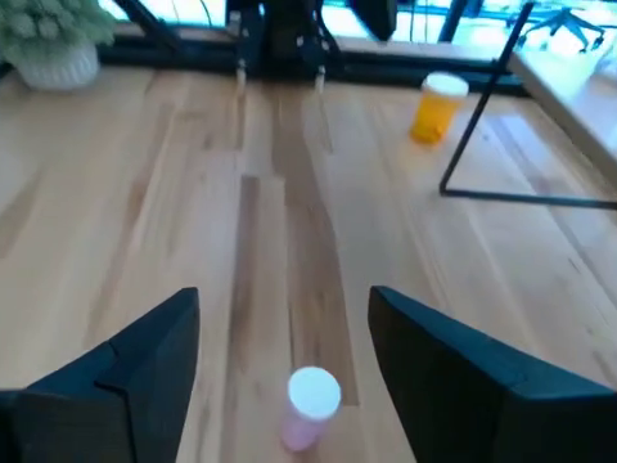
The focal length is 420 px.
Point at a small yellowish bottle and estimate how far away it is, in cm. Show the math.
Pixel: (444, 85)
Opposite edges: (420, 100), (452, 116)
Apparent size = √((452 − 420)² + (116 − 100)²) = 36 px
True size ≈ 3.9 cm
Depth = focal length × true size ÷ apparent size = 420 × 3.9 ÷ 36 = 45.5 cm
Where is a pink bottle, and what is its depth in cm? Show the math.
Pixel: (312, 407)
Opposite edges: (287, 406), (334, 413)
Apparent size = √((334 − 287)² + (413 − 406)²) = 48 px
True size ≈ 2.3 cm
Depth = focal length × true size ÷ apparent size = 420 × 2.3 ÷ 48 = 20.1 cm
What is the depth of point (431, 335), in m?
0.076
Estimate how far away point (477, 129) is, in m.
0.519
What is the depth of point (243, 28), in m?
0.547
